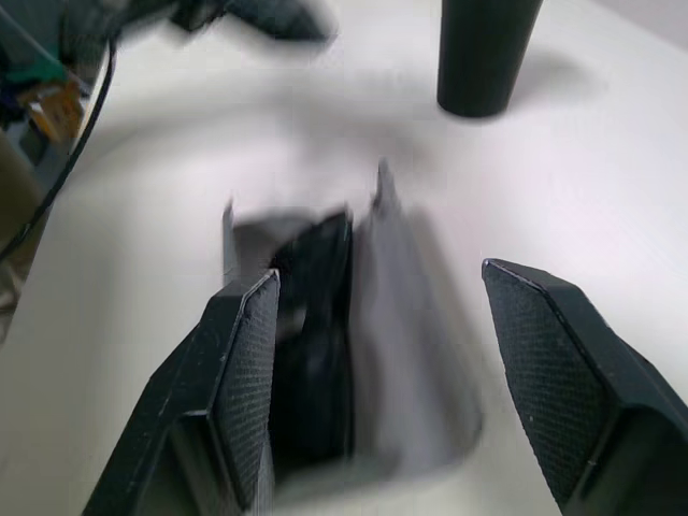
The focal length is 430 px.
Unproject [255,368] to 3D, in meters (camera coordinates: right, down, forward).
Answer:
(-0.015, 0.020, 0.078)

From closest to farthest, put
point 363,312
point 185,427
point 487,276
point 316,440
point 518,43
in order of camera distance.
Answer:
point 185,427
point 487,276
point 316,440
point 363,312
point 518,43

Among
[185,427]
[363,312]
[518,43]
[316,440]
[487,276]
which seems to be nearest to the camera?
[185,427]

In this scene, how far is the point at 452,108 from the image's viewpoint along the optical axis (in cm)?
34.3

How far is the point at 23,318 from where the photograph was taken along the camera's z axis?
24.4cm

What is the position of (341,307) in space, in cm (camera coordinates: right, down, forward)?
(0.1, 2.6, 21.9)

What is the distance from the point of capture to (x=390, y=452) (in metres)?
0.179

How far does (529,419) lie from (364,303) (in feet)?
0.508

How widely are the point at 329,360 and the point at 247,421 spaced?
4.67 inches

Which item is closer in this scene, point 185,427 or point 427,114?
point 185,427

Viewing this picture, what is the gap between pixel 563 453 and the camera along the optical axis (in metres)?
0.069

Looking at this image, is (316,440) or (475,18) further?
(475,18)

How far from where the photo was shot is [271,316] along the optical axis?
0.313 ft

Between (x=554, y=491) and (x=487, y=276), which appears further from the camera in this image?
(x=487, y=276)

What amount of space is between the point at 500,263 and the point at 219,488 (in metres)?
0.073

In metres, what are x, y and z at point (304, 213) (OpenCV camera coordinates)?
(-0.022, -0.029, 0.280)

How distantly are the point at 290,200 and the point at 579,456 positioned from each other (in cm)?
24.7

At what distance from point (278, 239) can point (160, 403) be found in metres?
0.206

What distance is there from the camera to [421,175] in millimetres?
302

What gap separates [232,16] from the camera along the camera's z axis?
0.206 metres

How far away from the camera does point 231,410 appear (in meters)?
0.067

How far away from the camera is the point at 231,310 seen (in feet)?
0.245
